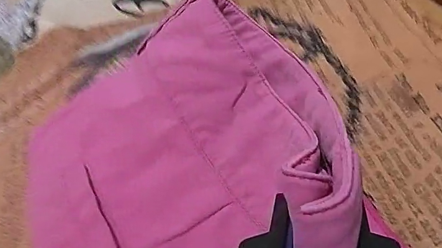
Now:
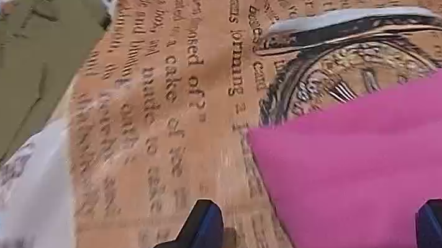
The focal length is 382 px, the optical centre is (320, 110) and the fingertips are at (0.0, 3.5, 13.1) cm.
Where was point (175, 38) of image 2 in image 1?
[34, 72]
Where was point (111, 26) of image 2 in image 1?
[6, 76]
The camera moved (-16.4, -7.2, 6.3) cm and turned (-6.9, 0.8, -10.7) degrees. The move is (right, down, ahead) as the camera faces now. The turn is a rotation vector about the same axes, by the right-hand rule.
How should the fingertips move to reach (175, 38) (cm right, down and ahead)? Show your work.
In image 1: (34, 72)
Lens distortion: too large to triangulate
Depth by eye ≈ 18.5 cm
Right of the camera ≈ -7.5 cm
Down from the camera ≈ -3.8 cm
From the fingertips = (right, down, depth) − fingertips = (-7.5, -3.8, 18.5) − (0.0, 3.5, 13.1) = (-7.5, -7.3, 5.4) cm
Would the fingertips close on that exact spot? no
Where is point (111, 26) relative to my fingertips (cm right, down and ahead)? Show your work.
In image 1: (6, 76)
Lens distortion: too large to triangulate
Depth by eye ≈ 18.6 cm
Right of the camera ≈ -11.6 cm
Down from the camera ≈ -4.7 cm
From the fingertips = (right, down, depth) − fingertips = (-11.6, -4.7, 18.6) − (0.0, 3.5, 13.1) = (-11.6, -8.2, 5.5) cm
Would the fingertips close on that exact spot? no
